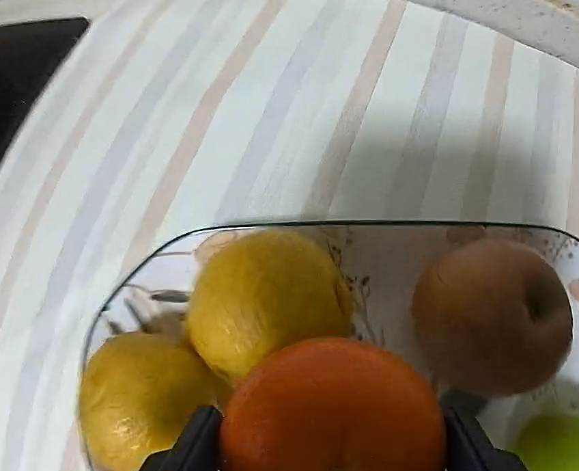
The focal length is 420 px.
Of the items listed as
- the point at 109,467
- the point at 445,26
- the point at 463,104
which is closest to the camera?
the point at 109,467

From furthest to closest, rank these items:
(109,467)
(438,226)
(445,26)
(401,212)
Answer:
1. (445,26)
2. (401,212)
3. (438,226)
4. (109,467)

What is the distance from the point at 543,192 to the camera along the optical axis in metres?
0.210

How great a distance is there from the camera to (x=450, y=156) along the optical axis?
220 mm

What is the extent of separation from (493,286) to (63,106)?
287mm

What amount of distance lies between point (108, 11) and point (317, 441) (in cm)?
35.2

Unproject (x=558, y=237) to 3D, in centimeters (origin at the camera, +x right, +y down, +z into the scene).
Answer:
(12.8, -0.3, 17.2)

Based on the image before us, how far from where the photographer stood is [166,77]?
0.256 m

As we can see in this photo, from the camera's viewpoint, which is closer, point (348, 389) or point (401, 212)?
point (348, 389)

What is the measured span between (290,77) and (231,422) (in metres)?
0.209

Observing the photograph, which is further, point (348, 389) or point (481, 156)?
point (481, 156)

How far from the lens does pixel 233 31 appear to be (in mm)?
265

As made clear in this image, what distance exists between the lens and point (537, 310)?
4.86 inches

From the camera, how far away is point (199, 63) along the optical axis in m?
0.257

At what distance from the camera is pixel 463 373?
5.17 inches

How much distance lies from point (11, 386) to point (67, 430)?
4.9cm

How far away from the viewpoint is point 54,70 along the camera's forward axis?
274 mm

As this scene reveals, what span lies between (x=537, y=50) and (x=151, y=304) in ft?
0.987

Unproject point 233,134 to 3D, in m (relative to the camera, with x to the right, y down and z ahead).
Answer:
(-0.033, -0.058, 0.235)

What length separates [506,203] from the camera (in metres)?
0.209

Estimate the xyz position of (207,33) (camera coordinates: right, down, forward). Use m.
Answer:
(-0.059, -0.142, 0.267)

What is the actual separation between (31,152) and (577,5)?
38.4 cm

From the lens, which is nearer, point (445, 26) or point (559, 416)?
point (559, 416)
